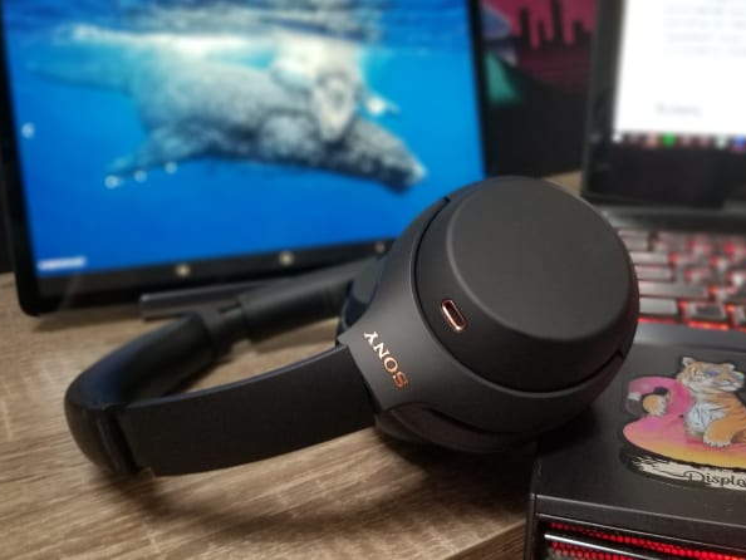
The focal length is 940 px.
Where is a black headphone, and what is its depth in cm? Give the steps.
Location: (401, 343)
Endpoints: (74, 433), (632, 273)
Span in pixels = √((632 - 74)² + (433 - 273)²) = 580 px
Physical span ≈ 18.1 cm
Depth = focal length × physical span / span in pixels = 940 × 18.1 / 580 = 29.3 cm
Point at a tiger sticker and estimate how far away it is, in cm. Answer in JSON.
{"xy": [711, 435], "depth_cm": 32.1}
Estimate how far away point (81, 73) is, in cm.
44.8
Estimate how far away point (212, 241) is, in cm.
47.3
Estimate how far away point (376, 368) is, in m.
0.290
